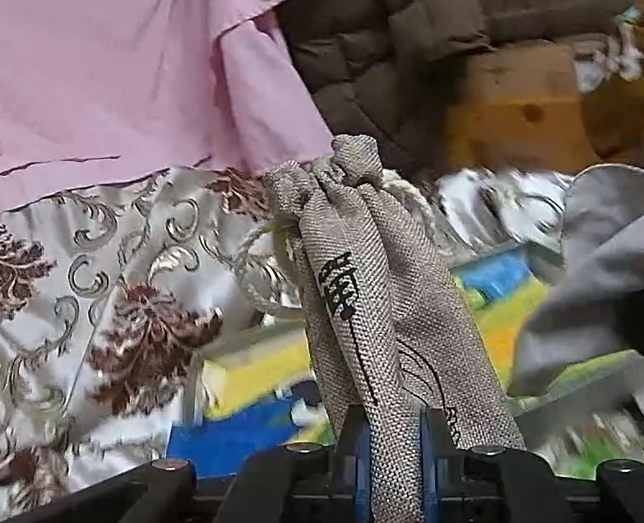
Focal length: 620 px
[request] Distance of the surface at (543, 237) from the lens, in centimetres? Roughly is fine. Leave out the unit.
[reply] 62
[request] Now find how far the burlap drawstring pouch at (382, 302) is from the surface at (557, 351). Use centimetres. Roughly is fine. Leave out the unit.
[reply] 5
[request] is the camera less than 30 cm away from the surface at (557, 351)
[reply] yes
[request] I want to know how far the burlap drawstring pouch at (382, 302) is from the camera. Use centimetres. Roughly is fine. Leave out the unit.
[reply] 16
